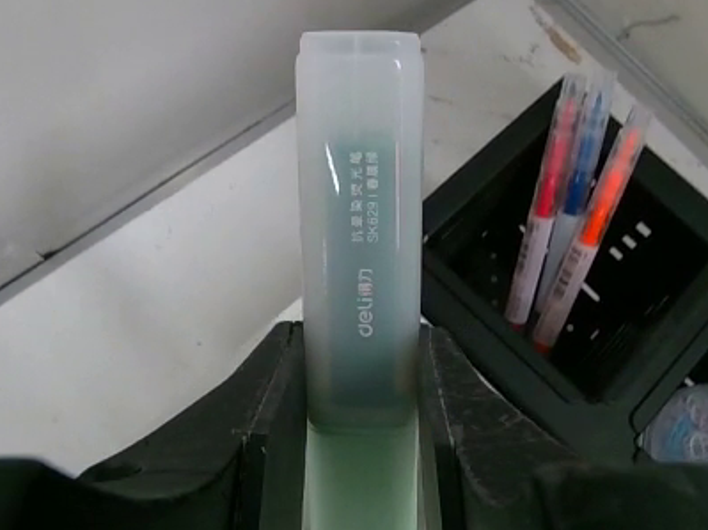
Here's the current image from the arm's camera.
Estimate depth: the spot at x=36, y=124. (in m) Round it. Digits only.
0.32
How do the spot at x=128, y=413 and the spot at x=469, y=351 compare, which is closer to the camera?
spot at x=469, y=351
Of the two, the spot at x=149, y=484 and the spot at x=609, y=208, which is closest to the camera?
spot at x=149, y=484
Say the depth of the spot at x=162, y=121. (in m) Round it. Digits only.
0.38
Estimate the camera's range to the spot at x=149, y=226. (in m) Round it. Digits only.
0.36
